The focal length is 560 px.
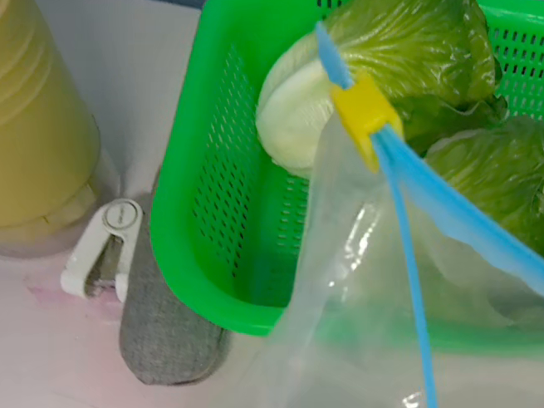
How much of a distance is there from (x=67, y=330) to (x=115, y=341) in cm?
3.1

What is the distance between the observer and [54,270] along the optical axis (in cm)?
44.6

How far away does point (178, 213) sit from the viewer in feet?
1.135

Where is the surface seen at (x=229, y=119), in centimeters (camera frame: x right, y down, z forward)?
(-2.2, -4.8, 41.6)

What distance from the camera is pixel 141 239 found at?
41.3cm

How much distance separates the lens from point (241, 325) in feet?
1.013

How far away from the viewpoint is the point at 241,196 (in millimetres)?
423

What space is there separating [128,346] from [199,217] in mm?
87

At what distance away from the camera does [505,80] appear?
444 mm

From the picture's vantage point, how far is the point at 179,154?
36.1 centimetres

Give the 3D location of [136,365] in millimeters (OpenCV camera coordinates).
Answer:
(-79, 94, 374)

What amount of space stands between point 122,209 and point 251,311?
6.08 inches

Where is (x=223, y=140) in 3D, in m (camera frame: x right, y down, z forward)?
(-0.026, -0.034, 0.408)

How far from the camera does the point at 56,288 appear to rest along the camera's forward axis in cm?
43.8

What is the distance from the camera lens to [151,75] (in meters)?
0.531

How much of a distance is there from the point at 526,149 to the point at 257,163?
0.228 m
